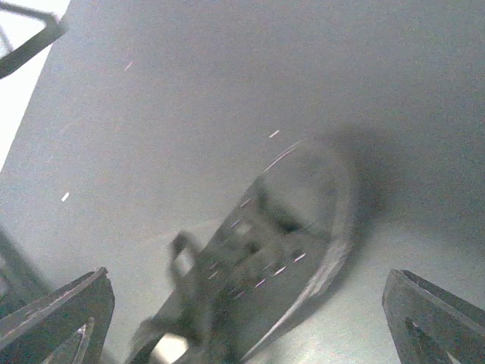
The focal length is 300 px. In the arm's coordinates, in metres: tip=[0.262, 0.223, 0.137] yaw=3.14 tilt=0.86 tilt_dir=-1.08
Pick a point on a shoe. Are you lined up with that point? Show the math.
Shoe: at (276, 253)
Going straight down, the gripper lands at: (328, 276)
Gap right in the image ≈ -0.028 m
Gap up in the image ≈ 0.014 m
Image right, in the arm's axes = (cos(yaw), sin(yaw)) = (cos(3.14), sin(3.14)) = (-1.000, 0.002)
Image up, in the arm's axes = (-sin(yaw), cos(yaw)) = (-0.002, -1.000)
Move = gap right × image right + gap up × image up = -0.028 × (-1.000, 0.002) + 0.014 × (-0.002, -1.000) = (0.028, -0.014) m
Goal = tip + move = (0.262, 0.223) + (0.028, -0.014) = (0.290, 0.209) m
Length of the move = √(0.028² + (-0.014)²) = 0.031 m
Lined up (within 0.02 m)? 0.031 ≥ 0.02, so no
